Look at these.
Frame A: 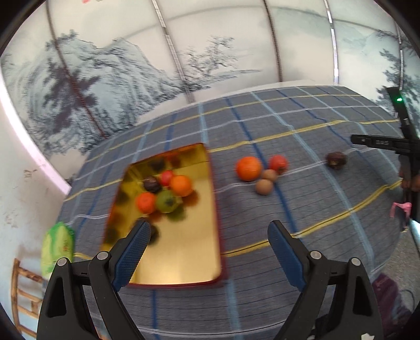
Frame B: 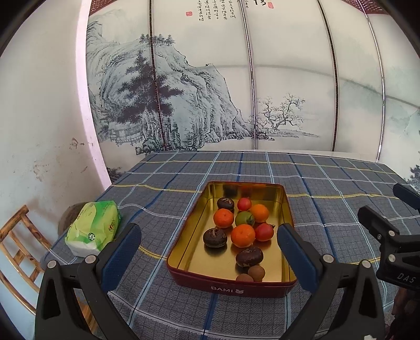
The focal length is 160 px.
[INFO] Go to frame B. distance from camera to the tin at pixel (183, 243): 25.3 centimeters
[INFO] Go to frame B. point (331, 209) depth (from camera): 30.0 centimeters
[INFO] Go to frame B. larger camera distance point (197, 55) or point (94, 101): point (94, 101)
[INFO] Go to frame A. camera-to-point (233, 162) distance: 30.7 centimeters
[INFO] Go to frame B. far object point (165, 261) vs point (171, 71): point (171, 71)
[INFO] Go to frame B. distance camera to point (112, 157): 93.4 centimeters
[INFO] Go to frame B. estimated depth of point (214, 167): 57.0 centimeters
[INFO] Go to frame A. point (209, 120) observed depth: 45.8 centimeters
